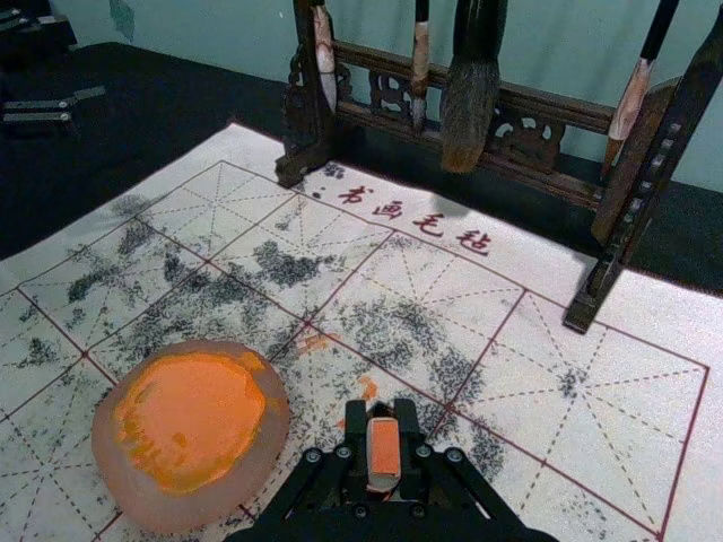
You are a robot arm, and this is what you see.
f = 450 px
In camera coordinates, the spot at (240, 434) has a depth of 21.1 centimeters.
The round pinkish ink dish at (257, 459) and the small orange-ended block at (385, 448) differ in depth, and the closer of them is the small orange-ended block.
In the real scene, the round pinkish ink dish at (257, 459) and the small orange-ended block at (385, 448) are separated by 9.4 centimeters, point to point.
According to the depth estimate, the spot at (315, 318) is 28.1 centimeters from the camera.
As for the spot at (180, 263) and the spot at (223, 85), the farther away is the spot at (223, 85).
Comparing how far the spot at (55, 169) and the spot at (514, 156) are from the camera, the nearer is the spot at (514, 156).
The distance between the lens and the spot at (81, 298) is 30.9 centimeters.
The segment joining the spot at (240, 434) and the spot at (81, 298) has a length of 17.8 centimeters.
